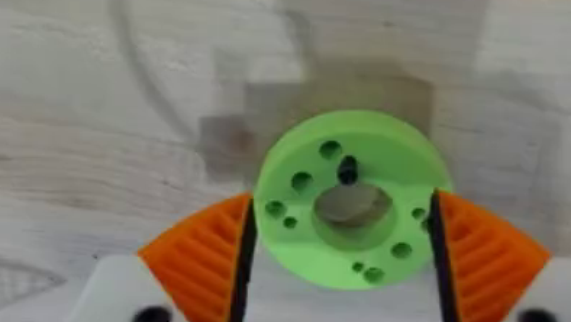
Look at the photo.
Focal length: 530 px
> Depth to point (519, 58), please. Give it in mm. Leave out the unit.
211
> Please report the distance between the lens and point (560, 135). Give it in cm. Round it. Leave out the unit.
22
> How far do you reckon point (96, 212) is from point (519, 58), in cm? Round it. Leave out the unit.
21
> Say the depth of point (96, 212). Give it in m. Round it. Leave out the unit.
0.27
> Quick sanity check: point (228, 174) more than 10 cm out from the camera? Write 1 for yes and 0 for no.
1
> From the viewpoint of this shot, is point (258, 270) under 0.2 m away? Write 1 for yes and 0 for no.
0
